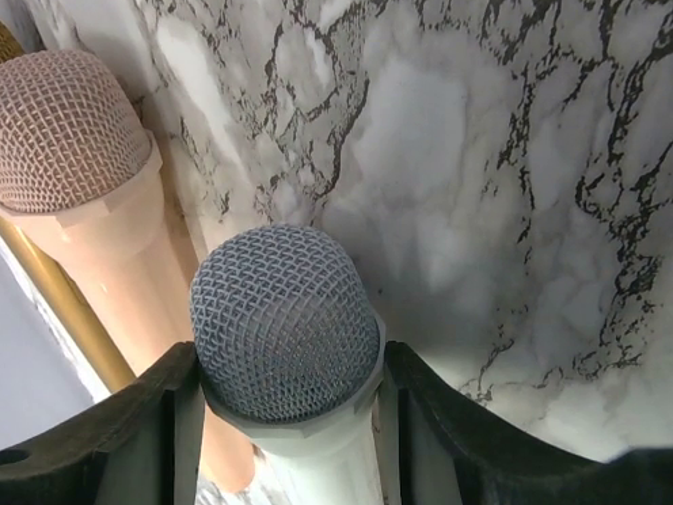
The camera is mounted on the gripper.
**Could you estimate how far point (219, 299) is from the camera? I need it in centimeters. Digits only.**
11.7

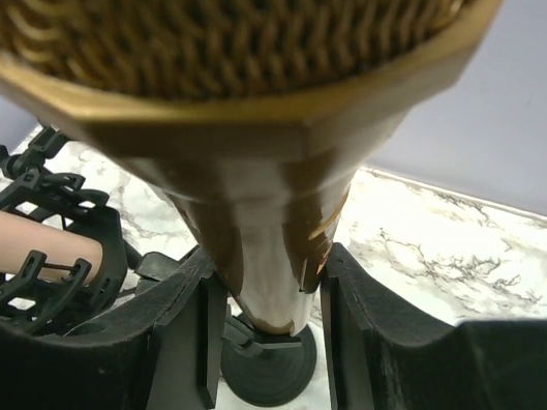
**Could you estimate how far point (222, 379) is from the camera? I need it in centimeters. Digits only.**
46.5

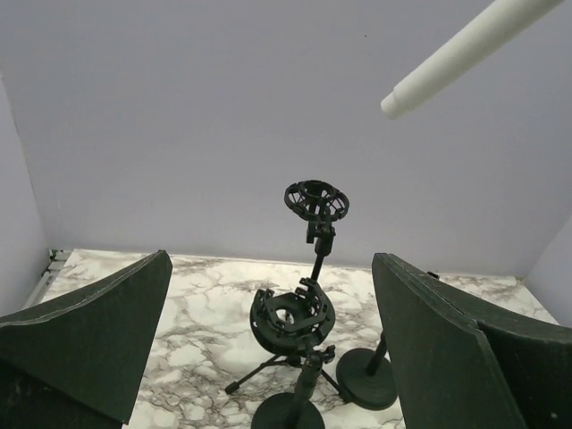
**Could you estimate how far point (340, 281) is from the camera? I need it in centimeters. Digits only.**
80.3

